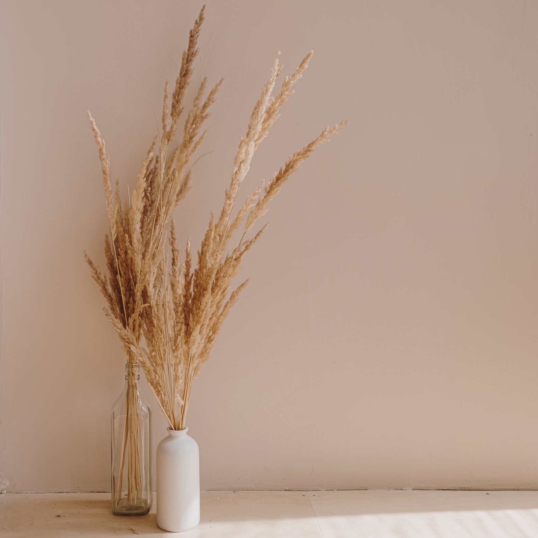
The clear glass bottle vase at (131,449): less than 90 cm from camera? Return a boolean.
false
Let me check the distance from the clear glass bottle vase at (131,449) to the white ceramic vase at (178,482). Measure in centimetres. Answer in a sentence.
The distance from the clear glass bottle vase at (131,449) to the white ceramic vase at (178,482) is 13.2 cm.
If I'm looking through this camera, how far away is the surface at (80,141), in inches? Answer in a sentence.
The z-distance from the camera to the surface at (80,141) is 53.3 in.
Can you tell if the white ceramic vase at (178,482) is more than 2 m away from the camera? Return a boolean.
false
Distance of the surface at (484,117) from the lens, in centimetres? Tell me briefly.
The surface at (484,117) is at a depth of 137.1 cm.
